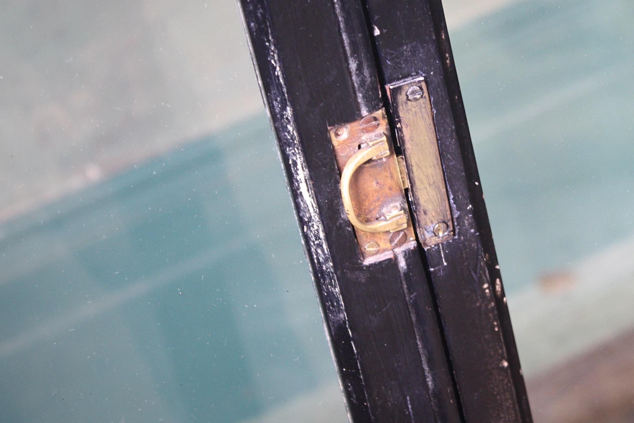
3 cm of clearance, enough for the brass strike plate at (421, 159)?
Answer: Yep.
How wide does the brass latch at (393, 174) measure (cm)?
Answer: I'd estimate 3.4 cm.
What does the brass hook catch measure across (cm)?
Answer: The brass hook catch: about 2.0 cm.
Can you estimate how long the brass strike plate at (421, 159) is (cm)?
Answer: That's around 5.6 cm.
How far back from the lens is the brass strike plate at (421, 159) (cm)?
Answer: I'd estimate 29.1 cm.
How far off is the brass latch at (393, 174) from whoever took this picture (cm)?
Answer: Roughly 29.0 cm from the viewpoint.
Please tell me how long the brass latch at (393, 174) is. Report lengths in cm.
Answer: That's around 5.8 cm.
